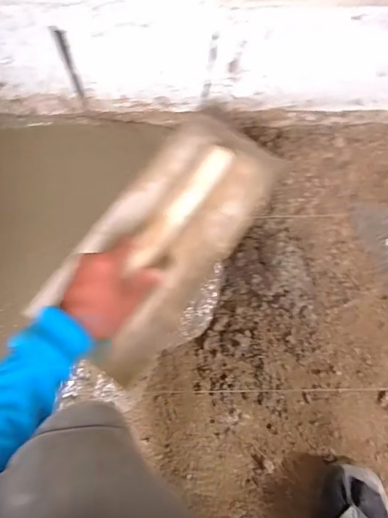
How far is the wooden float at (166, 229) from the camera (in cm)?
49.3
